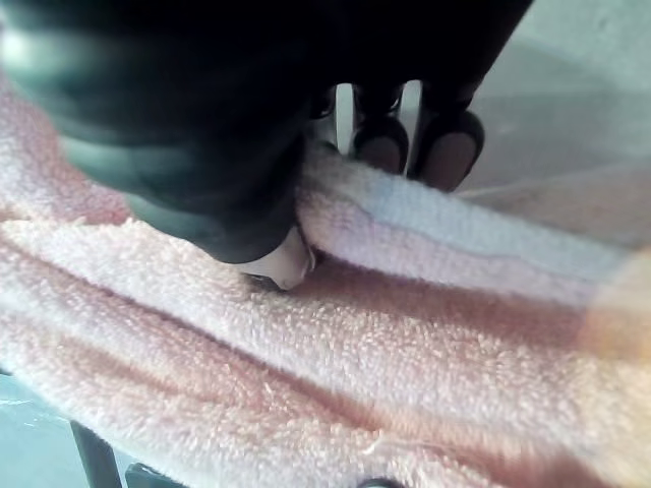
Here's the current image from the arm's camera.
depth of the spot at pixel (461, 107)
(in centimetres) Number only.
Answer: 8.7
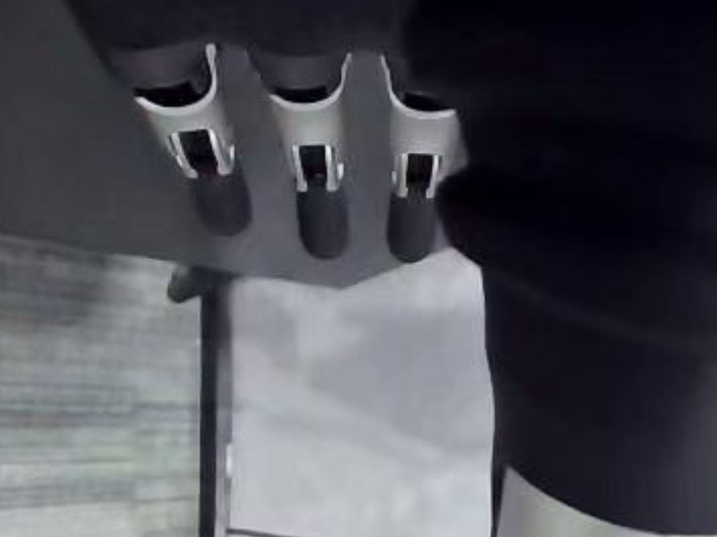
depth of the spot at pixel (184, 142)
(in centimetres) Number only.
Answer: 15.5
